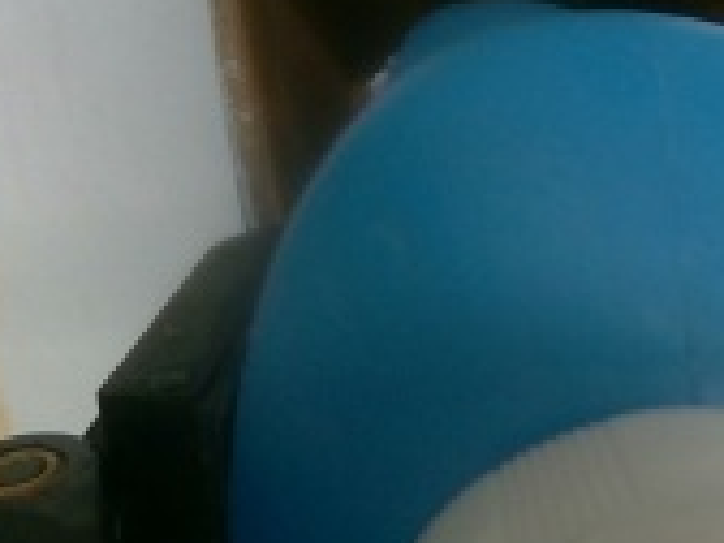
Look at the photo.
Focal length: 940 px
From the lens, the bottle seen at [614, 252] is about 7.0cm away.
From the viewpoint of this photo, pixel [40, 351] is 37.1cm away.
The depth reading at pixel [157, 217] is 35.1cm.
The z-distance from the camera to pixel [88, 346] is 36.7cm.
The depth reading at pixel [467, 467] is 6.9cm.
